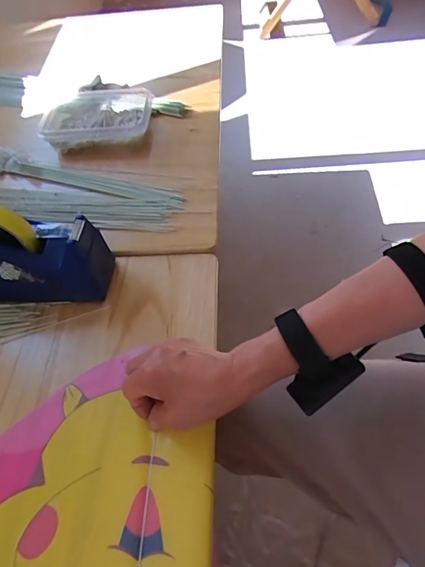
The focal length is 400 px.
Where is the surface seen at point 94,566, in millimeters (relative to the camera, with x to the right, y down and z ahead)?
(-100, 240, 339)

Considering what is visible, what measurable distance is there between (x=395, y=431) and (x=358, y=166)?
3.690 feet

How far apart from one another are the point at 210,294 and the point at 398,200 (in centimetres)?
122.5

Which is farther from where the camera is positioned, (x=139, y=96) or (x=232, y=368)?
(x=139, y=96)

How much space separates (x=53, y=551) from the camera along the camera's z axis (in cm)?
34.9

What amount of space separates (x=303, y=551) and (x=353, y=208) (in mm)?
917

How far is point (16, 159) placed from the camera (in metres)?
0.643

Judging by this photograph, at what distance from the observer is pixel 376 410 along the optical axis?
0.392 metres

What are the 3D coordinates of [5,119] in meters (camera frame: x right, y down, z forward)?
(-0.392, -0.312, 0.760)

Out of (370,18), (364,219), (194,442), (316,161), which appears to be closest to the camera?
(194,442)

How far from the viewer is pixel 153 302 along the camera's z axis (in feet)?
1.633

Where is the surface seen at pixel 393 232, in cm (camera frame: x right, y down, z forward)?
(53.4, -14.9, 117.7)

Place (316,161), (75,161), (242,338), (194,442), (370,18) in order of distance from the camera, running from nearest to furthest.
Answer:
(194,442) → (75,161) → (242,338) → (316,161) → (370,18)

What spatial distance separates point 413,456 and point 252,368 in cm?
18.0

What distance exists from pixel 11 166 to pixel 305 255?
78.2 centimetres

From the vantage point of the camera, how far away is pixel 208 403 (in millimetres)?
341

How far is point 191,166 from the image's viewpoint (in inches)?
25.07

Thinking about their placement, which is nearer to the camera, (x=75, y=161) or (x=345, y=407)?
(x=345, y=407)

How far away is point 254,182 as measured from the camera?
134.9 cm

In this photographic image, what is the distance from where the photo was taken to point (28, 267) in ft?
1.502

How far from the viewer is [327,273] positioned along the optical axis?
1144 mm

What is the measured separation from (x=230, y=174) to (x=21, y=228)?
99.3 centimetres

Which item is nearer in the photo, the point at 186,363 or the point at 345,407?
the point at 186,363
